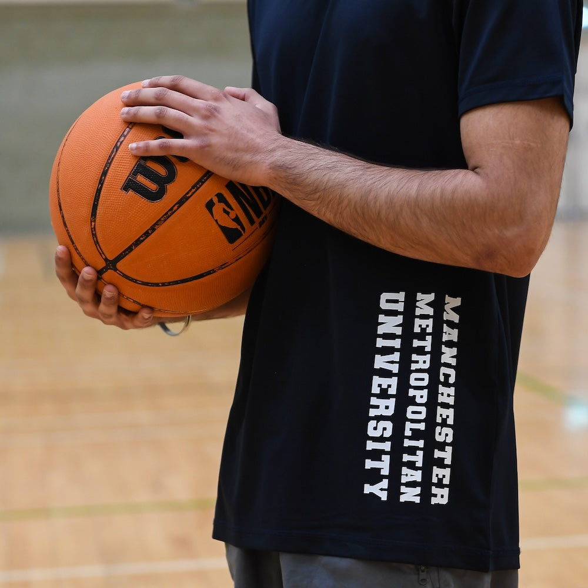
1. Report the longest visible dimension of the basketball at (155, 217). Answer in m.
0.240
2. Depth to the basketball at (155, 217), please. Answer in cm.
133.1
